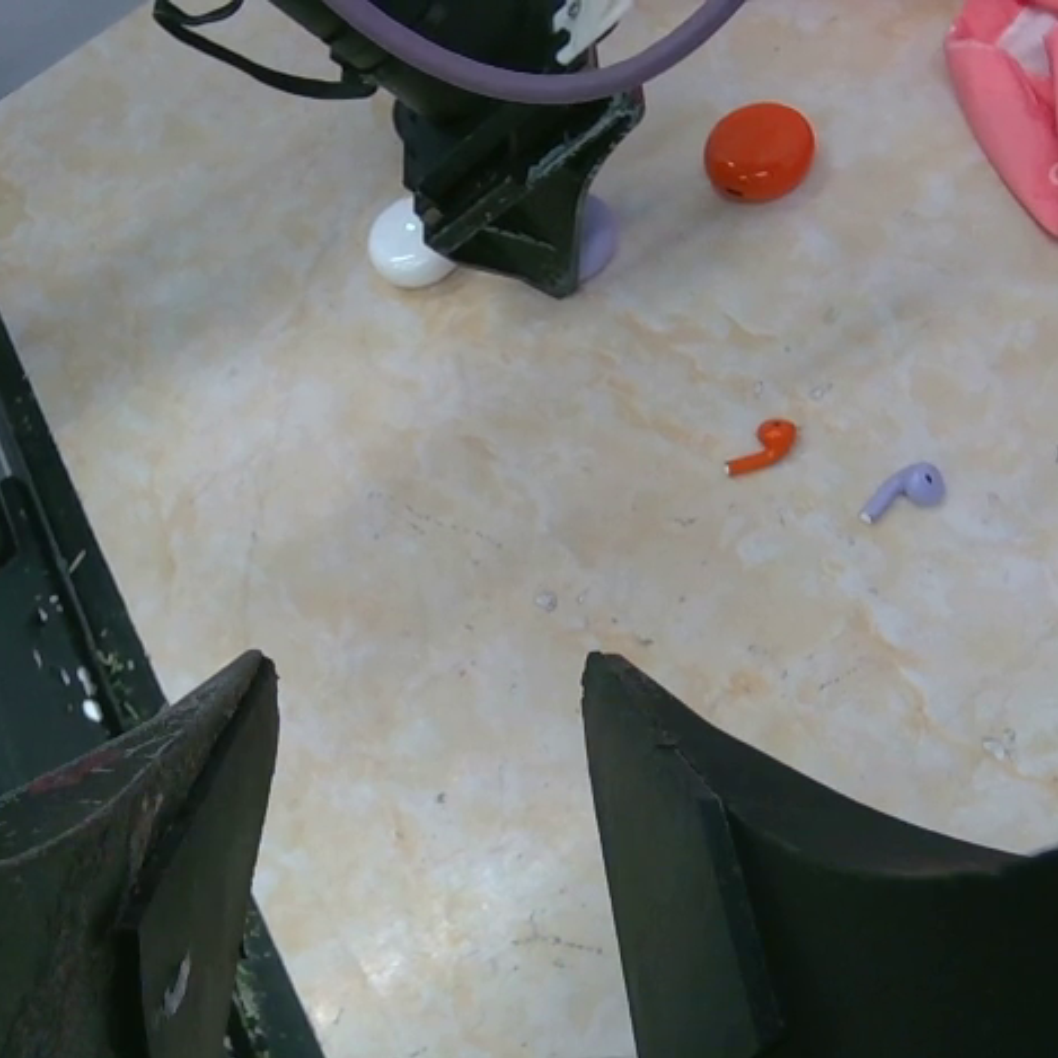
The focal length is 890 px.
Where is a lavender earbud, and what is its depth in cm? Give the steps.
Position in the image: (921, 483)
Endpoints: (872, 498), (941, 480)
Span in the image = √((941 - 872)² + (498 - 480)²) = 71 px
Physical span ≈ 2.6 cm
Depth = focal length × physical span / span in the image = 890 × 2.6 / 71 = 32.6 cm
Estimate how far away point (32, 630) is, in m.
0.423
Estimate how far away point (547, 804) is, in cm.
33.8
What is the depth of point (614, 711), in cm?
12.2
